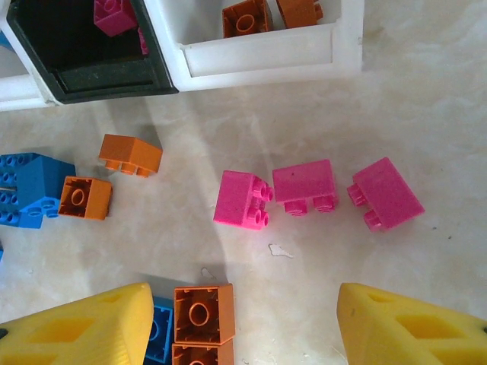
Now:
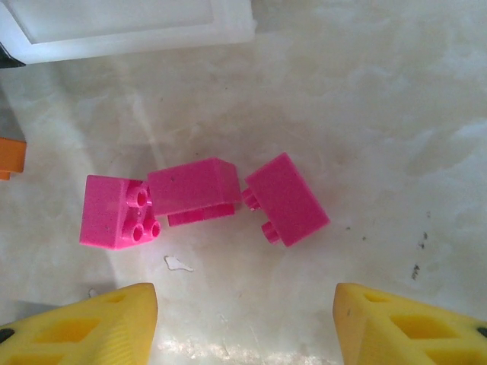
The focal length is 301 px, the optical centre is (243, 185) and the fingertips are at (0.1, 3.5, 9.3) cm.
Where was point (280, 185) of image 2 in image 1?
[382, 180]
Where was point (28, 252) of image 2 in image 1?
[155, 234]
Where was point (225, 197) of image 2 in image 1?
[334, 190]
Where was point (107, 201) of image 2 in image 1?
[238, 190]
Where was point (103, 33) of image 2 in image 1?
[245, 69]
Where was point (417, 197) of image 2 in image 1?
out of view
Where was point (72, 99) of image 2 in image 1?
[202, 119]
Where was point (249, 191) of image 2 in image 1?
[356, 186]
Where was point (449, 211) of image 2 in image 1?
out of view
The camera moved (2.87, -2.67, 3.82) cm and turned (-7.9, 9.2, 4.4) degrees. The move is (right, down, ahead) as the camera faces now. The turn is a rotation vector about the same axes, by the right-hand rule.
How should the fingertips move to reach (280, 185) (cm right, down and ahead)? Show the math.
In image 1: (382, 180)
Lens distortion: small
With the camera's turn undone = (382, 180) rotated by (7.9, -9.2, -4.4) degrees = (326, 131)
Shift in y = 131 - 185 = -54 px
Pixels from centre = 131 - 185 = -54 px
Depth = (focal length * move down - pixels from centre * move ahead) / shift = (301 * (-2.67) - (-54) * 3.82) / (-54) = (-803.67 - (-206.28)) / (-54) = -597.39 / (-54) = 11.1 cm
Right of the camera = (x - centre x) * depth / focal length = (280 - 243) * 11.1 / 301 = 1.4 cm
Down from the camera = (y - centre y) * depth / focal length = (185 - 185) * 11.1 / 301 = 0.0 cm
Offset = (right, down, depth) - fingertips = (1.4, 0.0, 11.1) - (0.1, 3.5, 9.3) = (1.3, -3.5, 1.8) cm
Would closing now pinch that exact spot? no
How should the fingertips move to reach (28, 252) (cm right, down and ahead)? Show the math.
In image 1: (155, 234)
Lens distortion: small
With the camera's turn undone = (155, 234) rotated by (7.9, -9.2, -4.4) degrees = (104, 203)
Shift in x = 104 - 28 = 76 px
Pixels from centre = 104 - 243 = -139 px
Depth = (focal length * move right - pixels from centre * move ahead) / shift = (301 * 2.87 - (-139) * 3.82) / 76 = (863.87 - (-530.98)) / 76 = 1394.85 / 76 = 18.4 cm
Right of the camera ~ -13.4 cm
Down from the camera ~ 4.1 cm
Offset = (right, down, depth) - fingertips = (-13.4, 4.1, 18.4) - (0.1, 3.5, 9.3) = (-13.5, 0.6, 9.1) cm
Would closing now pinch that exact spot? no
